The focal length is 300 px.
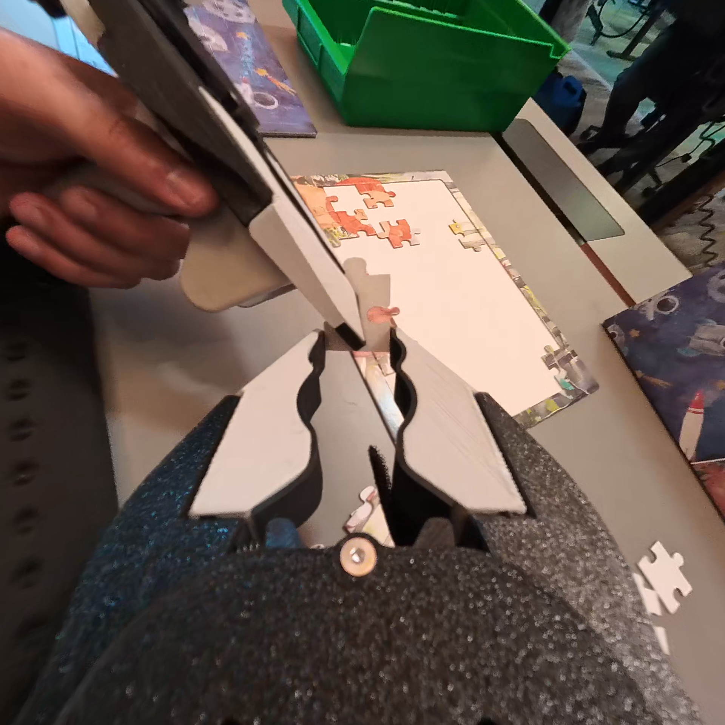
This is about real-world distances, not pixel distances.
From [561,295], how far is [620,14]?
20.888 feet

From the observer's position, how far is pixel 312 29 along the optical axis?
337 mm

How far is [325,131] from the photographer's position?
0.347m

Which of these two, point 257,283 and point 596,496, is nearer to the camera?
point 257,283

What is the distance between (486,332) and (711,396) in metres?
0.195

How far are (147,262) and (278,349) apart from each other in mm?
93

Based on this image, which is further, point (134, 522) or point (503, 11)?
point (503, 11)

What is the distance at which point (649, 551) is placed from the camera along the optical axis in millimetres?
228

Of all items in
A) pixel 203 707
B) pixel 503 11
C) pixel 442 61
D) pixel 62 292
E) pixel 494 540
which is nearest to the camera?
pixel 203 707

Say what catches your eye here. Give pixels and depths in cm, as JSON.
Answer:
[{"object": "green bin", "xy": [423, 67], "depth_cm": 32.7}]

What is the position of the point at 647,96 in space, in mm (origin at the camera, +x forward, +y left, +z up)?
(1626, -1521, 1420)

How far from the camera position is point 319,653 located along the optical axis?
0.041 m

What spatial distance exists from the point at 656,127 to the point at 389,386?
7.707 ft

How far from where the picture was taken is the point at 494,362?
0.879 ft

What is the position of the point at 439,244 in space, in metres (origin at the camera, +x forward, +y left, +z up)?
(0.316, -0.080, 0.123)

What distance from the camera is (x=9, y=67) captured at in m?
0.094

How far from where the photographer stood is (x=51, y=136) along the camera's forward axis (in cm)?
10.5

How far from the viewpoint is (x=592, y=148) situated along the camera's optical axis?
206.6cm
